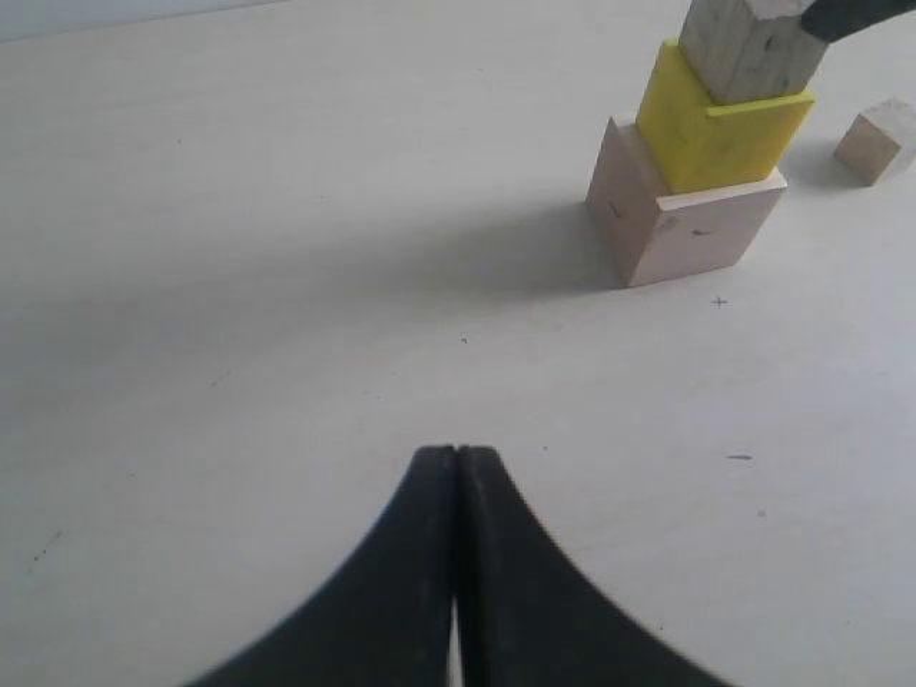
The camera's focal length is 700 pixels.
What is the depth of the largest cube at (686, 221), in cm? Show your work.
True size ≈ 10.8 cm
Edges: (590, 187), (749, 244)
Size in pixels = sqrt((749 - 590)^2 + (244 - 187)^2) = 169 px
Depth = focal length * true size / size in pixels = 700 * 10.8 / 169 = 44.7 cm
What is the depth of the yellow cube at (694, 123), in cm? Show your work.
True size ≈ 8.1 cm
Edges: (643, 103), (780, 156)
Size in pixels = sqrt((780 - 643)^2 + (156 - 103)^2) = 147 px
Depth = focal length * true size / size in pixels = 700 * 8.1 / 147 = 38.6 cm
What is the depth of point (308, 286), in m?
0.458
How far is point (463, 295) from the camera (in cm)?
45.6
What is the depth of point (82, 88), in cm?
55.3
